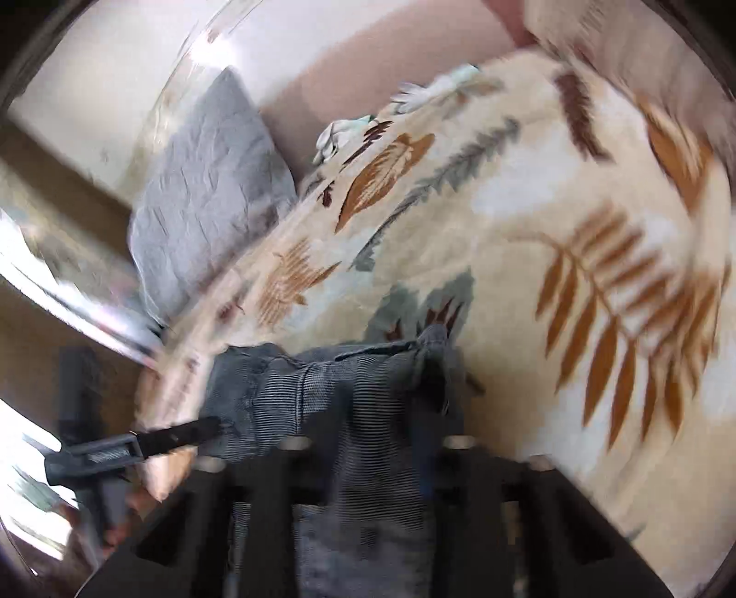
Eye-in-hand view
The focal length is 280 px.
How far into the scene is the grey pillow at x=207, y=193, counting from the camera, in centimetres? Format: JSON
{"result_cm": 46.1}
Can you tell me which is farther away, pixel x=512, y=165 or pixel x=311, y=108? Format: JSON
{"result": "pixel x=311, y=108"}
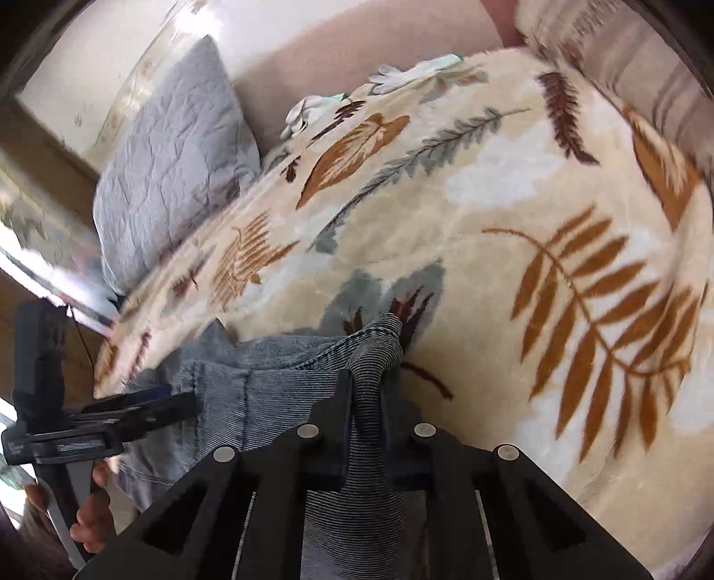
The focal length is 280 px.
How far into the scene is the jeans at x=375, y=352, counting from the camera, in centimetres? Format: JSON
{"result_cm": 12.7}
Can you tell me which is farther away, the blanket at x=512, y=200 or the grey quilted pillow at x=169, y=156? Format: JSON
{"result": "grey quilted pillow"}
